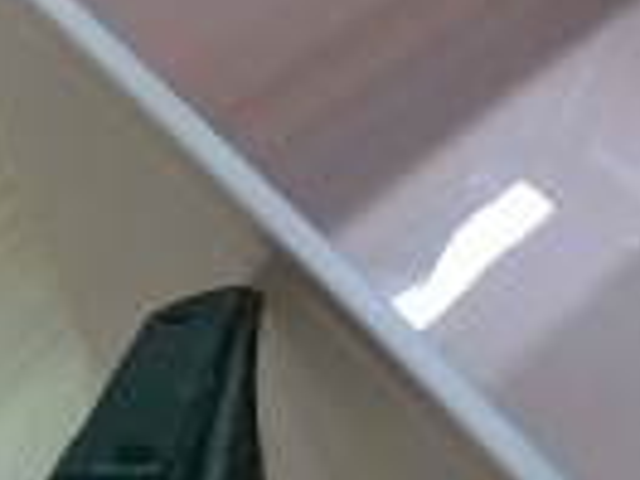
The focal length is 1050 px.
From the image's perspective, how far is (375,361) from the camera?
8.2cm

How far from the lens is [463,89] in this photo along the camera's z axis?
0.828 ft

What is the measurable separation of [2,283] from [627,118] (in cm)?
14.8

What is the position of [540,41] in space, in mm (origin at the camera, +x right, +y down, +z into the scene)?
(55, -49, 261)

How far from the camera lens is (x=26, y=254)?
0.751 ft

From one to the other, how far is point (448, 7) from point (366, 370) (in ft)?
0.624

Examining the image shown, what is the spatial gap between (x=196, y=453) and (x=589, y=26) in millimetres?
217

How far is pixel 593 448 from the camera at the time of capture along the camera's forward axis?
20.7 cm

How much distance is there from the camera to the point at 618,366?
21.7cm

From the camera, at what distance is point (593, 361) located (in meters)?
0.217

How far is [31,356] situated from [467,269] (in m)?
0.093

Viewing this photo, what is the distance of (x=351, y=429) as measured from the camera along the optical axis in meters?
0.096

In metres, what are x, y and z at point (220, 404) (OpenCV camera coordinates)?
(-0.008, 0.013, 0.082)

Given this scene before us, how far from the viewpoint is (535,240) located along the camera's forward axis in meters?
0.232

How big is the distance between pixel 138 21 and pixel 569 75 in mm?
111

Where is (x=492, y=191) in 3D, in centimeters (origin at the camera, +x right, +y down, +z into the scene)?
(4.0, -1.1, 23.8)

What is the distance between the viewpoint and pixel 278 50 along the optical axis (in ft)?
0.758

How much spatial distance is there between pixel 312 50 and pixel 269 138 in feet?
0.072
